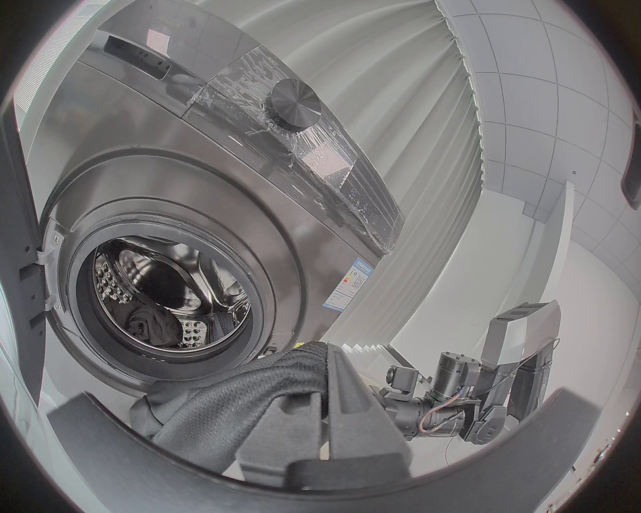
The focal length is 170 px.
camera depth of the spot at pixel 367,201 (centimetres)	24.9
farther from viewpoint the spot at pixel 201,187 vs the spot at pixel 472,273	spot at pixel 472,273
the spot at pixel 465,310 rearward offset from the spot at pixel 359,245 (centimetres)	143.7
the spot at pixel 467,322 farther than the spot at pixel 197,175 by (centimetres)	152.1
